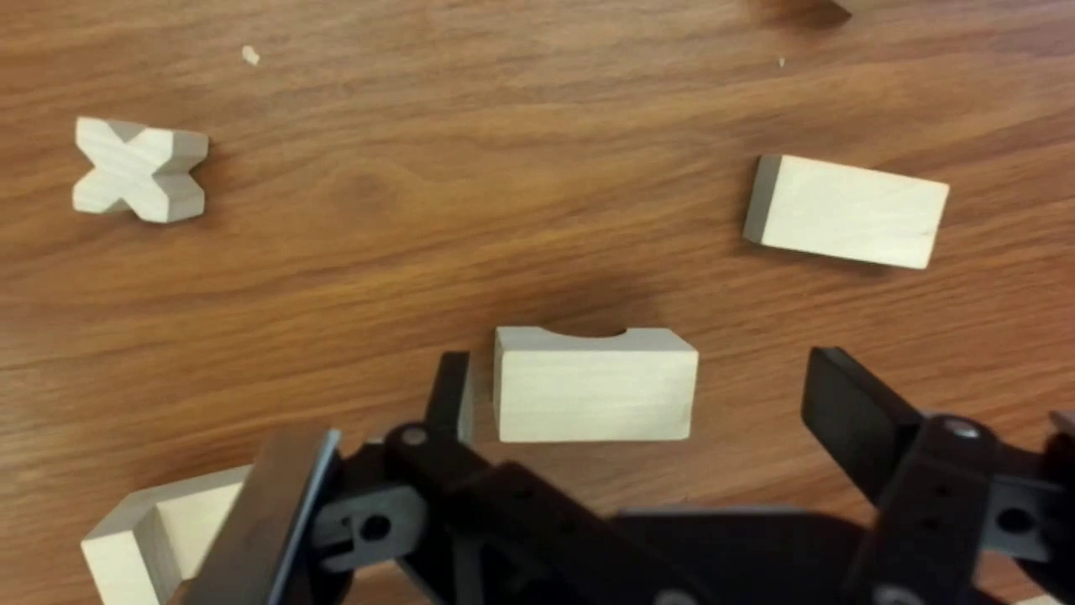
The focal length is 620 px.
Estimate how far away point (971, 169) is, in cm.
22.7
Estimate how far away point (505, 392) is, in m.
0.195
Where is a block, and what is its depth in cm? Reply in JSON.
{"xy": [837, 211], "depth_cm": 20.6}
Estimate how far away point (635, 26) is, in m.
0.201
